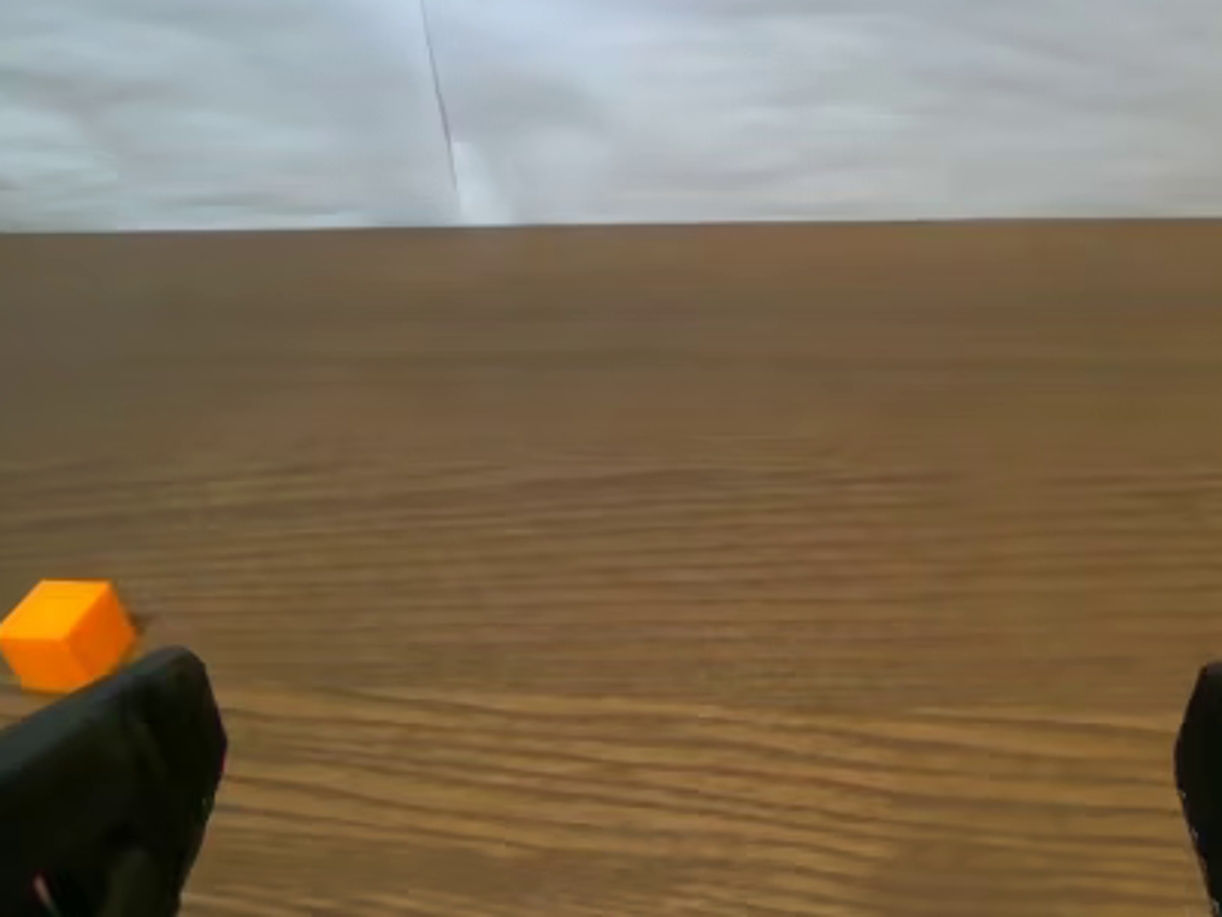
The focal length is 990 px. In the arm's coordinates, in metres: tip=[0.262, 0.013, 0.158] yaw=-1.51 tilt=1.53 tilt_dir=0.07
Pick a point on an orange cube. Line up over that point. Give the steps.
Orange cube: pixel (65, 637)
Where the gripper would land: below the picture
Gap right in the picture: about -0.217 m
Gap up in the picture: about 0.162 m
Picture right, in the arm's axes = (cos(yaw), sin(yaw)) = (cos(-1.51), sin(-1.51)) = (0.061, -0.998)
Picture up, in the arm's axes = (-sin(yaw), cos(yaw)) = (0.998, 0.061)
Move = gap right * picture right + gap up * picture up = -0.217 * (0.061, -0.998) + 0.162 * (0.998, 0.061) = (0.148, 0.226) m
Goal = tip + move = (0.262, 0.013) + (0.148, 0.226) = (0.410, 0.239) m
Distance to move = sqrt(0.148^2 + 0.226^2) = 0.270 m
Already lined up (within 0.02 m)? 0.270 >= 0.02, so no
